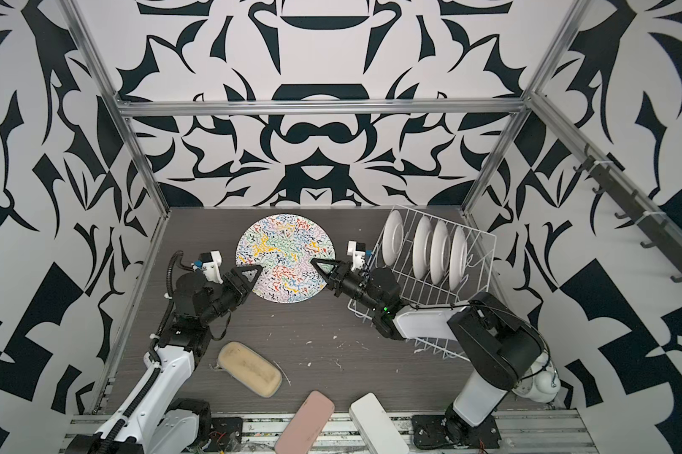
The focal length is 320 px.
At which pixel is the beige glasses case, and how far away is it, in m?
(250, 368), 0.817 m
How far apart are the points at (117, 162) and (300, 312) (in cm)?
71.1
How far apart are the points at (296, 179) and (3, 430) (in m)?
0.989
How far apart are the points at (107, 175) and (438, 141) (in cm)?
104.8
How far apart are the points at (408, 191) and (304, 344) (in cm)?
71.7
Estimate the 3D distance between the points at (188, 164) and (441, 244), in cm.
88.3
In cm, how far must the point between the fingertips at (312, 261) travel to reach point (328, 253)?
4.5
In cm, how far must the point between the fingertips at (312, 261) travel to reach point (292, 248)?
6.4
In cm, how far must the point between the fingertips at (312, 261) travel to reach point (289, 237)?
9.0
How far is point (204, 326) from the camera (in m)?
0.637
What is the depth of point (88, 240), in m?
0.852
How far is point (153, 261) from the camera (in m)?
1.121
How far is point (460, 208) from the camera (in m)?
1.281
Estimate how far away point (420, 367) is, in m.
0.867
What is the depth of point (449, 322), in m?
0.515
